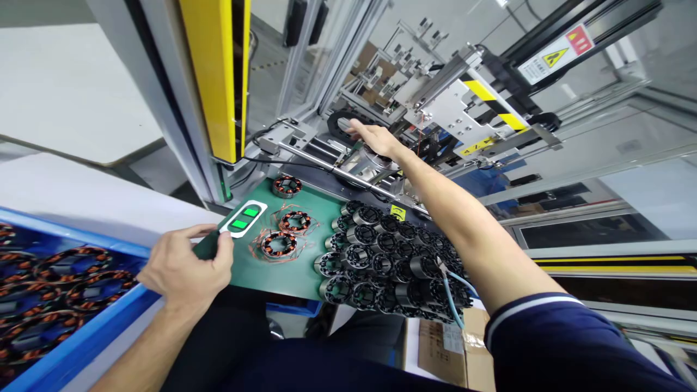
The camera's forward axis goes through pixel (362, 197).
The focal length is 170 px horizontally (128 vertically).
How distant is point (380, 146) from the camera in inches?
14.57

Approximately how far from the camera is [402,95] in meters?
0.462

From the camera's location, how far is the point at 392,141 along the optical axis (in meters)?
0.368

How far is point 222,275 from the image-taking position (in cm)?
27.3

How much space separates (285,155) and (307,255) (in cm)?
29.4

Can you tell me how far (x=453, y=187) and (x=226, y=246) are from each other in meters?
0.404

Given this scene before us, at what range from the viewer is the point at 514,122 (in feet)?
1.524

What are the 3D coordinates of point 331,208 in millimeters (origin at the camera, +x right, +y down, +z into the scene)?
(-84, 41, 465)

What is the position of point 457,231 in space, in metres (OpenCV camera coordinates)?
(0.161, 0.077, 0.293)

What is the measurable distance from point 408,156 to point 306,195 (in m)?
0.279

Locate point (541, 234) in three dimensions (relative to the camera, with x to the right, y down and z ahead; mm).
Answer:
(1597, 442, 1548)

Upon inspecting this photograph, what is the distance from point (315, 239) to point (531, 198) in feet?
2.787

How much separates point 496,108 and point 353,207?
0.505 metres

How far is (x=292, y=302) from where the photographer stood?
1097 mm

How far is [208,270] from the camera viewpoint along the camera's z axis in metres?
0.256

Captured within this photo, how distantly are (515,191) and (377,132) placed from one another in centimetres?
74.6

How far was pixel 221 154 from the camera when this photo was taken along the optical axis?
27.1 centimetres

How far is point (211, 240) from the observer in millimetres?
309
